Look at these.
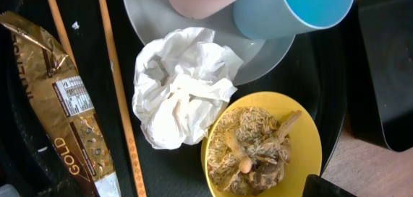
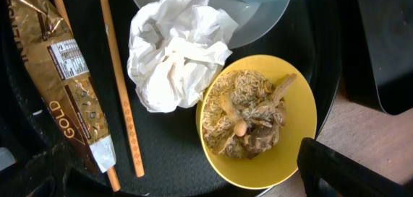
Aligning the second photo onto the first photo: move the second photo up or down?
Down

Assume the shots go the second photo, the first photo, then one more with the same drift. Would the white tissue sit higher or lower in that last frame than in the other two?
Lower

